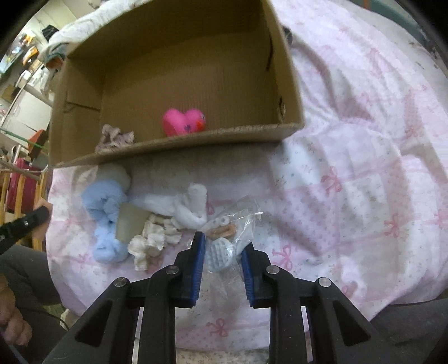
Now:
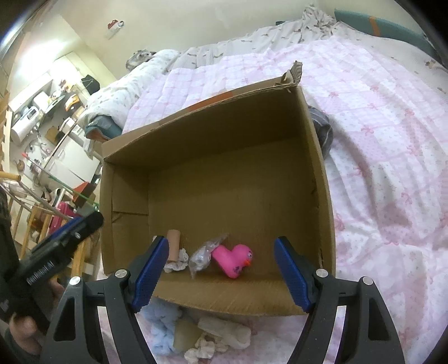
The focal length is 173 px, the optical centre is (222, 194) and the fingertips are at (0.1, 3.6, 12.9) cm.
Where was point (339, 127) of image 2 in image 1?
[299, 40]
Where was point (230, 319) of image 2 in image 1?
[180, 192]
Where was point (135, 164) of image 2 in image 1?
[95, 58]
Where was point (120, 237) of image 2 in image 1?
[70, 128]
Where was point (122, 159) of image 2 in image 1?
[82, 52]
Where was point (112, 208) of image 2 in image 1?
[66, 98]
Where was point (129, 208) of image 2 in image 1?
[83, 101]
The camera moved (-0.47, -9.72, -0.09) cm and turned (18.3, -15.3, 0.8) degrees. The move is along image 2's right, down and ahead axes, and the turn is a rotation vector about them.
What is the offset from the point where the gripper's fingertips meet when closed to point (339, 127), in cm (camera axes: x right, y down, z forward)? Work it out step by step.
In image 1: (299, 40)
Lens distortion: too large to triangulate
Estimated depth ≈ 22.4 cm
Right of the camera ≈ 19.5 cm
Down from the camera ≈ -11.1 cm
Offset = (right, down, depth) − fingertips = (19.5, -11.1, 22.4) − (0.1, 3.6, 12.9) = (19.4, -14.7, 9.5) cm
Between the fingers? no
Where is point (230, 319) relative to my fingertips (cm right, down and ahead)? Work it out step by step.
In image 1: (180, 192)
Lens distortion: too large to triangulate
Estimated depth ≈ 17.4 cm
Right of the camera ≈ 1.0 cm
Down from the camera ≈ 15.7 cm
Offset = (right, down, depth) − fingertips = (1.0, 15.7, 17.4) − (0.1, 3.6, 12.9) = (0.9, 12.1, 4.5) cm
Between the fingers? no
